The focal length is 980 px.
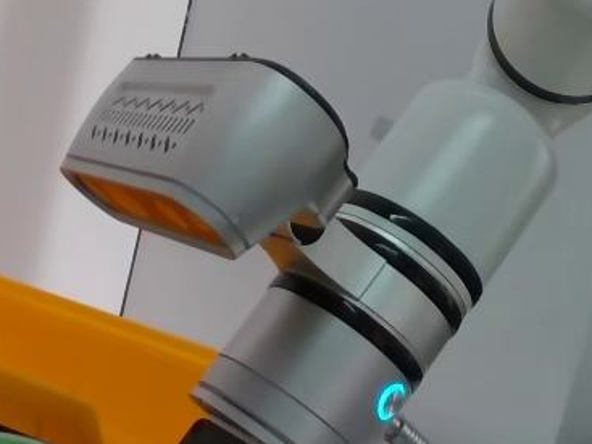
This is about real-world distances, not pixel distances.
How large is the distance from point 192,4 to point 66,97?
19.6 cm

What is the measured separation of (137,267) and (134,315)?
4.5 centimetres

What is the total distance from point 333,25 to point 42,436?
1.749 ft

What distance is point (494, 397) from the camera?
32.51 inches

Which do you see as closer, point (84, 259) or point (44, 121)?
point (44, 121)

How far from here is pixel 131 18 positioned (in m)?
0.79

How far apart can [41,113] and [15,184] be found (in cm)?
5.3

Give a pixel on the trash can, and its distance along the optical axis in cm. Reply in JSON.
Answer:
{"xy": [2, 344], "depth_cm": 56.1}

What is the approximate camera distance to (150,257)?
2.942ft

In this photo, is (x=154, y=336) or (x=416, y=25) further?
(x=416, y=25)

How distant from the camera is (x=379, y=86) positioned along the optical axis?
33.07 inches

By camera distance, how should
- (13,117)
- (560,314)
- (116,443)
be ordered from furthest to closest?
(560,314) > (13,117) > (116,443)

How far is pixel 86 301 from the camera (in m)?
0.83

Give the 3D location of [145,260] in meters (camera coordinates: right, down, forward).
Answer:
(-0.136, 0.035, 0.898)

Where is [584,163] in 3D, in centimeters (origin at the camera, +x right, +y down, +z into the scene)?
(23.6, -4.8, 79.9)

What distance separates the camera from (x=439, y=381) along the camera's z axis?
835 millimetres

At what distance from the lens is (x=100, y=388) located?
1.769 ft

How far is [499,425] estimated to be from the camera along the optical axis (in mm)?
826
